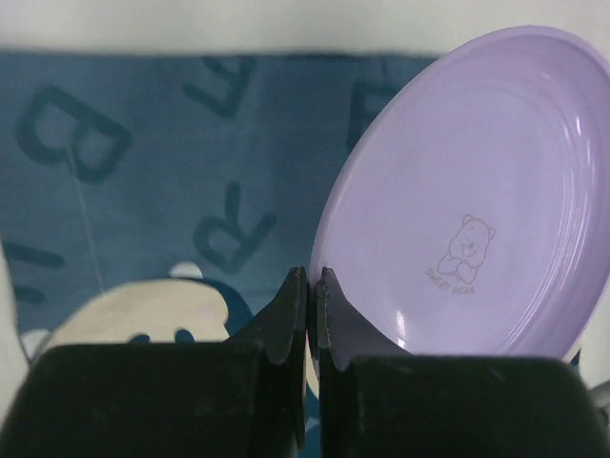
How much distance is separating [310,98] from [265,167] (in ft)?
0.20

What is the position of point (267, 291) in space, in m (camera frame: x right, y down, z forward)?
(-0.033, 0.048, 0.291)

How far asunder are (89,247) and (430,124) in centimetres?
22.0

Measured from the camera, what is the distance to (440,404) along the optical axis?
1.18 inches

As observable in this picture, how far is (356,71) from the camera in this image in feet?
0.96

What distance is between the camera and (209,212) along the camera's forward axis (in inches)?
10.52

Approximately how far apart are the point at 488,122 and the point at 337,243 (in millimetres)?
84

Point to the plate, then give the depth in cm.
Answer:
(477,211), 18.0 cm

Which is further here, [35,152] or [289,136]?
[289,136]

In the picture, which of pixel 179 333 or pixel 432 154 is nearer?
pixel 432 154

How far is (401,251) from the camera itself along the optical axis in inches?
6.69

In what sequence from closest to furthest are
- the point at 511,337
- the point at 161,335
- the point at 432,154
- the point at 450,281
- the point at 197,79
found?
the point at 432,154, the point at 450,281, the point at 511,337, the point at 197,79, the point at 161,335

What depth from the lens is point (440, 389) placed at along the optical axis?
0.100 ft

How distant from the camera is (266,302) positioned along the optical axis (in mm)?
298

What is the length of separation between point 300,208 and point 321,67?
108 mm

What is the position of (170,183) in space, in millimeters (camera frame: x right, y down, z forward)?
(-95, -31, 253)

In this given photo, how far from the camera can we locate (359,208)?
0.15 metres

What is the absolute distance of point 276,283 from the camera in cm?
29.8
